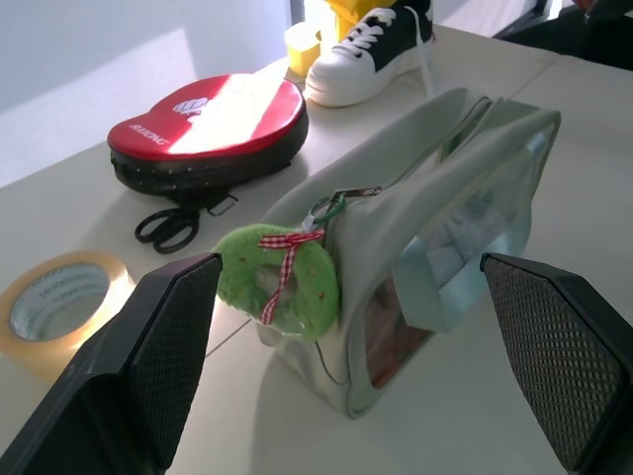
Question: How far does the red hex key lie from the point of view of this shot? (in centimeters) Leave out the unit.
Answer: Not in frame

